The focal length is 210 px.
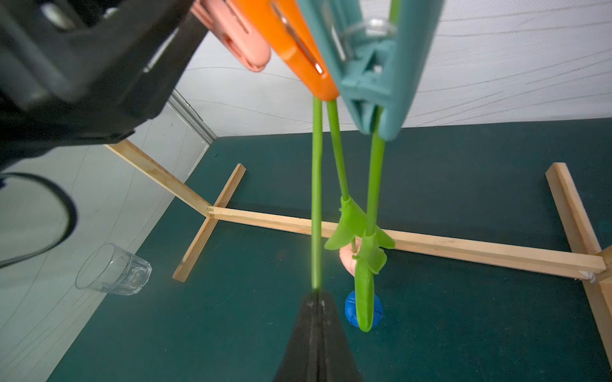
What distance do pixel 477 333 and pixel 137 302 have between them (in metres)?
0.593

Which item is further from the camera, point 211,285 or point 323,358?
point 211,285

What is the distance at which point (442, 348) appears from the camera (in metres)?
0.250

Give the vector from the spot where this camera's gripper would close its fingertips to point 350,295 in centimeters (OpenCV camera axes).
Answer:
(5.1, 9.5, 21.5)

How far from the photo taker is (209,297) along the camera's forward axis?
394mm

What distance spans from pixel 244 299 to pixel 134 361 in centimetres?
22.0

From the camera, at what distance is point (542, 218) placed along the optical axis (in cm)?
28.9

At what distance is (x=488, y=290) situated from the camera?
26.6 centimetres

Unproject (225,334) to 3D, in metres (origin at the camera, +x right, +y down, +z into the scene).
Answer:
(-0.139, 0.222, 0.346)

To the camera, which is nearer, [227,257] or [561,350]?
[561,350]

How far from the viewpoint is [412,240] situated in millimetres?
295

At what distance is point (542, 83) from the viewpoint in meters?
0.333

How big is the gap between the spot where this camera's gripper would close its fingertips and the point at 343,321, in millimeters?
244

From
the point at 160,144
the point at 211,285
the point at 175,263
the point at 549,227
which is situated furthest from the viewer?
the point at 160,144

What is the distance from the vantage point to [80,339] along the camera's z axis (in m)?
0.445

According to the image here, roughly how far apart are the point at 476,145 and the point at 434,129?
0.273ft

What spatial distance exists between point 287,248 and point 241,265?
96mm

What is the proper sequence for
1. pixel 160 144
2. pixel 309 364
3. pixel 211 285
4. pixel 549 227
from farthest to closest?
pixel 160 144
pixel 211 285
pixel 549 227
pixel 309 364

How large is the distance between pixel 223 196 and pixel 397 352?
437 millimetres

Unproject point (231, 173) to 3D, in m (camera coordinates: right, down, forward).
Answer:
(-0.221, -0.034, 0.597)

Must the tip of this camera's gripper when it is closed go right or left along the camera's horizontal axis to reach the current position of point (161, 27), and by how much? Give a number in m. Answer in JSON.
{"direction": "left", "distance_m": 0.061}

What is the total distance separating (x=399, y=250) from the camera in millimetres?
329

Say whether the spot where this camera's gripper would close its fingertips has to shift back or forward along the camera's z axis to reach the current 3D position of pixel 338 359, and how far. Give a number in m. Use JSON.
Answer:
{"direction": "back", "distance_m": 0.032}

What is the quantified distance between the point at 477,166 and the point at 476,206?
3.08 inches

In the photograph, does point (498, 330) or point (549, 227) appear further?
point (549, 227)

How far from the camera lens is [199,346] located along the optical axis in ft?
1.143

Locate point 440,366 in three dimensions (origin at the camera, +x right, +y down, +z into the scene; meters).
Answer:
(0.145, 0.189, 0.242)
